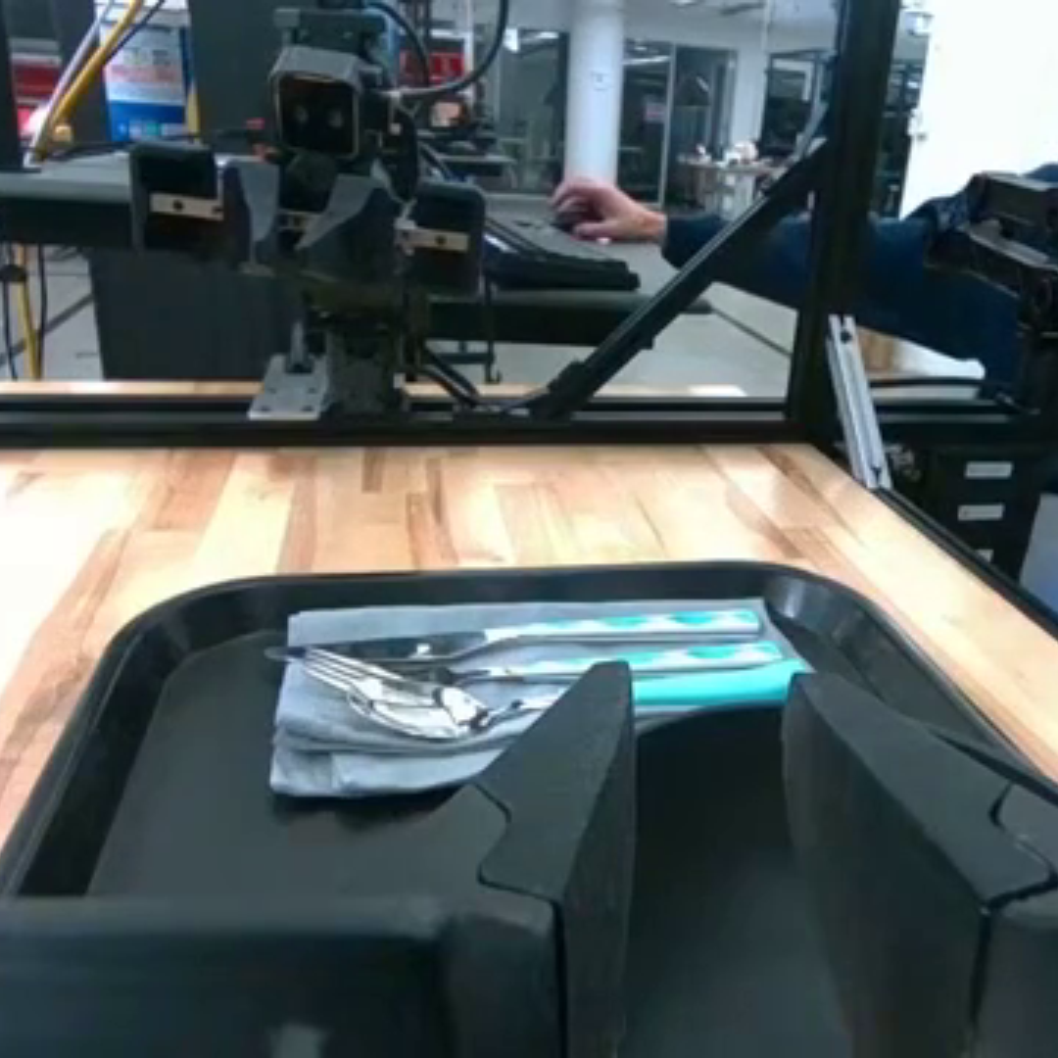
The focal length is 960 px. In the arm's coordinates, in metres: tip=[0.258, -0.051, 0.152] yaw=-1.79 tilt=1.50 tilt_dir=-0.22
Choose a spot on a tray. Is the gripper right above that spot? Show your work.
Tray: pixel (157, 821)
Going straight down, the gripper lands: below the picture
Gap right in the picture ~ -0.164 m
Gap up in the picture ~ 0.172 m
Picture right, in the arm's axes = (cos(yaw), sin(yaw)) = (cos(-1.79), sin(-1.79)) = (-0.217, -0.976)
Picture up, in the arm's axes = (-sin(yaw), cos(yaw)) = (0.976, -0.217)
Move = gap right * picture right + gap up * picture up = -0.164 * (-0.217, -0.976) + 0.172 * (0.976, -0.217) = (0.203, 0.123) m
New position = tip + move = (0.258, -0.051) + (0.203, 0.123) = (0.461, 0.072) m
Length of the move = sqrt(0.203**2 + 0.123**2) = 0.237 m
Lined up (within 0.02 m)? 0.237 >= 0.02, so no
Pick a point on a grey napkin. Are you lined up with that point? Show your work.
Grey napkin: pixel (339, 753)
Going straight down, the gripper lands: below the picture
Gap right in the picture ~ -0.106 m
Gap up in the picture ~ 0.202 m
Picture right, in the arm's axes = (cos(yaw), sin(yaw)) = (cos(-1.79), sin(-1.79)) = (-0.217, -0.976)
Picture up, in the arm's axes = (-sin(yaw), cos(yaw)) = (0.976, -0.217)
Move = gap right * picture right + gap up * picture up = -0.106 * (-0.217, -0.976) + 0.202 * (0.976, -0.217) = (0.220, 0.060) m
New position = tip + move = (0.258, -0.051) + (0.220, 0.060) = (0.478, 0.009) m
Length of the move = sqrt(0.220**2 + 0.060**2) = 0.228 m
Lined up (within 0.02 m)? 0.228 >= 0.02, so no
